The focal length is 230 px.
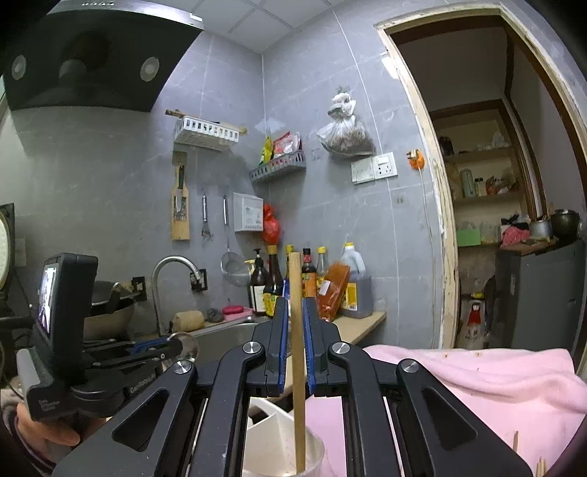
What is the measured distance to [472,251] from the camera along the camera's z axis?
142.8cm

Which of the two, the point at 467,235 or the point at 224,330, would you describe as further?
the point at 467,235

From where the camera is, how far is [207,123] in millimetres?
721

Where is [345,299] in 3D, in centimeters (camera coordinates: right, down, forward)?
(17.8, 18.1, 71.8)

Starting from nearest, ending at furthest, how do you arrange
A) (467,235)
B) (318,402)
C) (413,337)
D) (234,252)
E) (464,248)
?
1. (318,402)
2. (413,337)
3. (234,252)
4. (467,235)
5. (464,248)

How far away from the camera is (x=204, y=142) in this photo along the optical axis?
0.789 m

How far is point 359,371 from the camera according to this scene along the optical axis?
0.062 metres

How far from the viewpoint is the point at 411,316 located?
2.166 feet

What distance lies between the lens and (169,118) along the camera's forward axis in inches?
28.24

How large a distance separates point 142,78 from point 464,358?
1.110 metres

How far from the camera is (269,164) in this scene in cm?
93.0

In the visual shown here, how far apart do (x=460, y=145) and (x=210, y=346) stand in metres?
2.297

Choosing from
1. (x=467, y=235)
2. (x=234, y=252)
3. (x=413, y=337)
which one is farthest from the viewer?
(x=467, y=235)

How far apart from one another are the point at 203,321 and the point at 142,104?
84.3 centimetres

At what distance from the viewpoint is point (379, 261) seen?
0.737 metres

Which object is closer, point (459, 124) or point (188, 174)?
point (188, 174)

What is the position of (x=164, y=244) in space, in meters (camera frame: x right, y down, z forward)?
(-0.447, -0.001, 0.710)

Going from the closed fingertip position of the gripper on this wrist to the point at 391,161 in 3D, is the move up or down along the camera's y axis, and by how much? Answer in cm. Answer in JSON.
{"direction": "up", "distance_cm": 32.1}

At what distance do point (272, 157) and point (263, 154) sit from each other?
0.044 metres

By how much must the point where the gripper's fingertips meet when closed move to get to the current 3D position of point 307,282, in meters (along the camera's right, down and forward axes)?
(0.063, 0.109, 0.736)

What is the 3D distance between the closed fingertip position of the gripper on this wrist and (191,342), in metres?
0.167

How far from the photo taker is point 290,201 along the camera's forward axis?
1001 mm

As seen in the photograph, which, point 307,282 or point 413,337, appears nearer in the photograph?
point 413,337

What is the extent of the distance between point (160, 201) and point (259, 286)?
0.487 metres

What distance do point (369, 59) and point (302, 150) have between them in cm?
53.6

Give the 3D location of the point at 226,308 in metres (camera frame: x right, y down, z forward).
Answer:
(-0.257, 0.252, 0.851)

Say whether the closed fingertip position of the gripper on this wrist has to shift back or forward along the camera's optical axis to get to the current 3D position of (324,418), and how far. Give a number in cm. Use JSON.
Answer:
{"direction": "forward", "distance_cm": 12.2}
